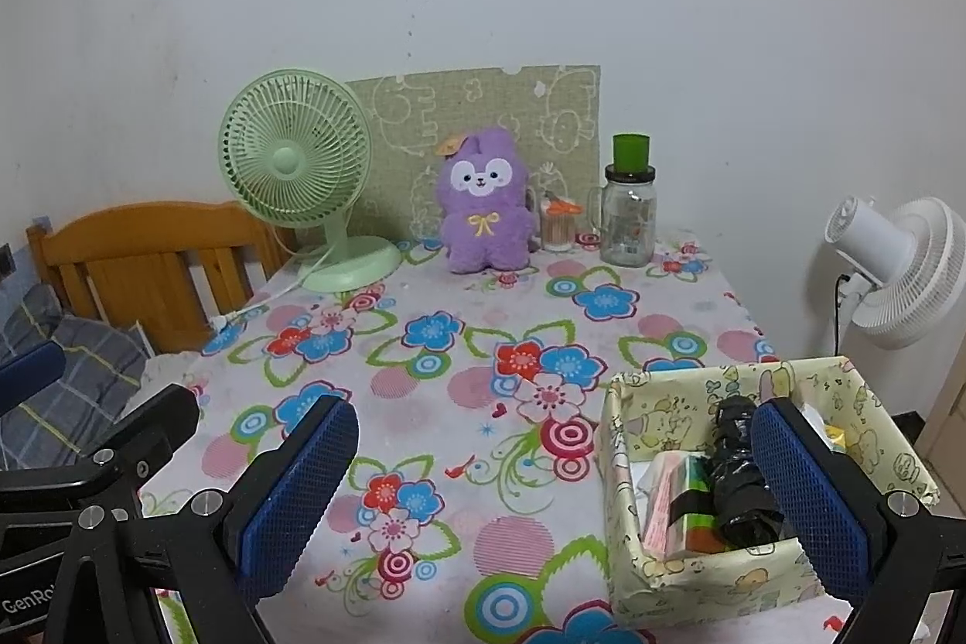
**Is the purple plush rabbit's width under 24 centimetres? (Y/N)**
Y

**Which is further off, the white floor fan or the cartoon-print box?**
the white floor fan

**Please report the distance between the lens and the purple plush rabbit. No need to be exact. Say it as you would aloud.**
sixty-nine centimetres

**I need the actual distance from the purple plush rabbit near (481, 186) to the white floor fan near (911, 256), not the on-screen one. No need to be exact. Say it as you would aloud.**
seventy-three centimetres

